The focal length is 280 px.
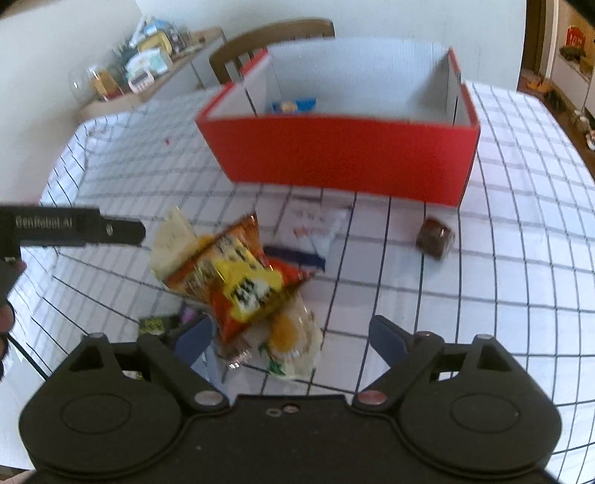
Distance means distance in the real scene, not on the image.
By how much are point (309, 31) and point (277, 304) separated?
0.972 m

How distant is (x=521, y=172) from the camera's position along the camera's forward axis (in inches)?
10.01

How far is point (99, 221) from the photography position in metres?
0.145

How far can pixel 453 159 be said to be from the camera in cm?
20.1

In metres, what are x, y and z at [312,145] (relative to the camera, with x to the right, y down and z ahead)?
(0.019, -0.102, 0.245)

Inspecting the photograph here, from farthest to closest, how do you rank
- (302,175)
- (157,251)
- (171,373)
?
(302,175) > (157,251) > (171,373)

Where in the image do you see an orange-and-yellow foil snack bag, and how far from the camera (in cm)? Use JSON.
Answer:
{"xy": [238, 275], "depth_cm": 20.5}

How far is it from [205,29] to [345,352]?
4.408 feet

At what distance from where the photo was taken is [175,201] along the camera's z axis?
1.212 feet

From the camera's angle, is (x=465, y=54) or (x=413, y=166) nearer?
(x=413, y=166)

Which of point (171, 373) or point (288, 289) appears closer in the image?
point (171, 373)

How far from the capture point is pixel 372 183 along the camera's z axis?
0.889 feet

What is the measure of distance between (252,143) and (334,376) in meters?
0.234

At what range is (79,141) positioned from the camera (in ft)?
1.901

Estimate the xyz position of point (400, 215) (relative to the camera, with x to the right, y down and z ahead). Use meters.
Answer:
(0.111, -0.040, 0.269)

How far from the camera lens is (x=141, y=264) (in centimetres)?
32.6

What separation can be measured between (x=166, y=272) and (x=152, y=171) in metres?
0.288

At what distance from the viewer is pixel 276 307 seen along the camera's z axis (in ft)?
0.700
